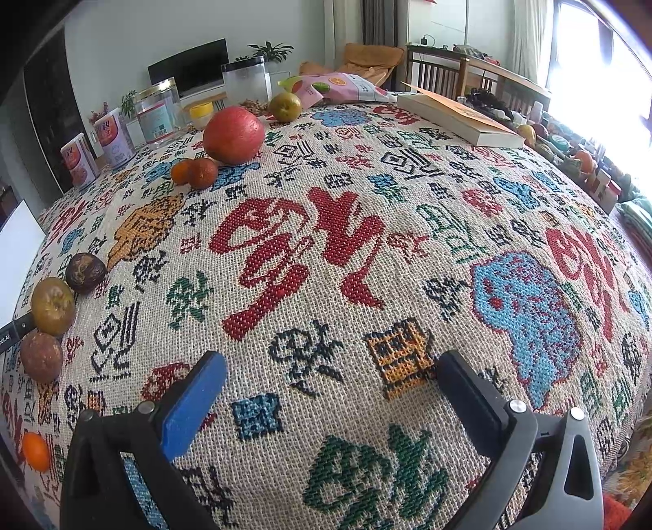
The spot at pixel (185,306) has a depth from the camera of 5 in.
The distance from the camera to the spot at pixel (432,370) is 4 in.
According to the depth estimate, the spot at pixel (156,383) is 4 in from the camera.
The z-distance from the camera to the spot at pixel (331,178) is 8 in.
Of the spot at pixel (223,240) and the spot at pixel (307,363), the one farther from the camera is the spot at pixel (223,240).
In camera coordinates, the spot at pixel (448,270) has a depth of 6 in.
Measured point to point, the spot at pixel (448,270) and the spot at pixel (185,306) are 6 in apart.
